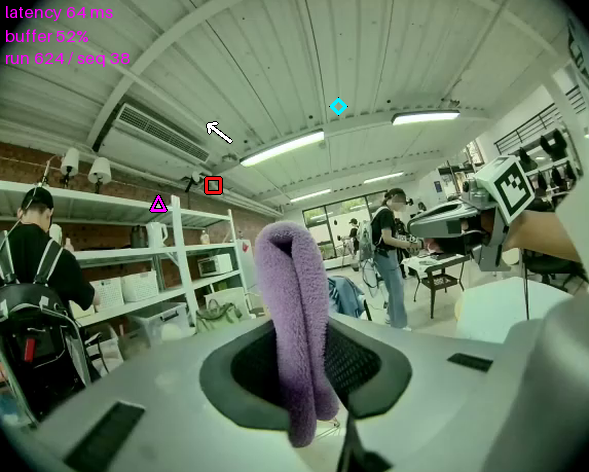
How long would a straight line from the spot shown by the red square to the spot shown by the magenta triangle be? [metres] I'd say 0.95 metres.
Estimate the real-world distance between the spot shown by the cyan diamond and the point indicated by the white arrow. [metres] I get 1.75 metres.
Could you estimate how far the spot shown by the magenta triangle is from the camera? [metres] It's 1.77 metres away.
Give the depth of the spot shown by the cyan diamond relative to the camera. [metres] Depth: 1.75 metres.
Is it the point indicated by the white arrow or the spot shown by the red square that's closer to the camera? That would be the point indicated by the white arrow.
